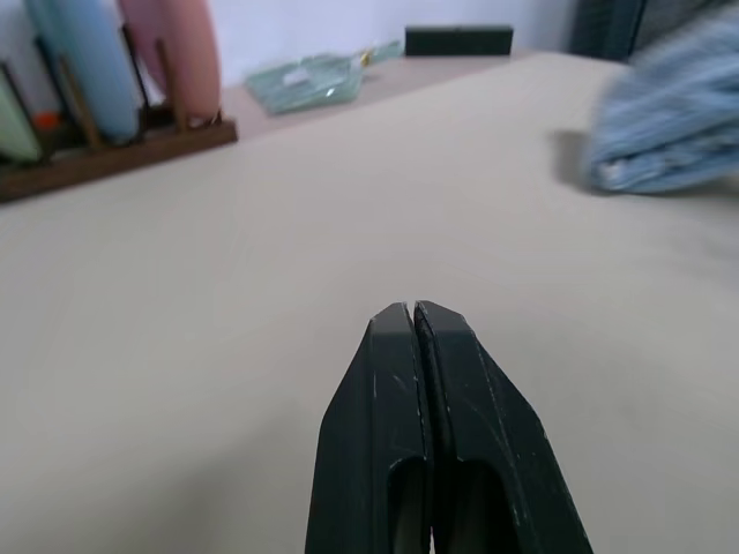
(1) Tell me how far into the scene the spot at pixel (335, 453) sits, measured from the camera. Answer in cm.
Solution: approx. 6.1 cm
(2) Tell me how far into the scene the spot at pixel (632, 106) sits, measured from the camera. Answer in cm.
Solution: approx. 30.7 cm
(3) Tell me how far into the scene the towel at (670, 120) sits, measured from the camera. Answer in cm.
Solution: approx. 29.1 cm
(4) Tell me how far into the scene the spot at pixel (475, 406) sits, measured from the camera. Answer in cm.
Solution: approx. 6.4 cm
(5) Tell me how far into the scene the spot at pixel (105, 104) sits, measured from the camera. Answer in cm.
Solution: approx. 38.5 cm
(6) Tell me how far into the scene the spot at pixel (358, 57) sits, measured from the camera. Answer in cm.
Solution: approx. 58.4 cm
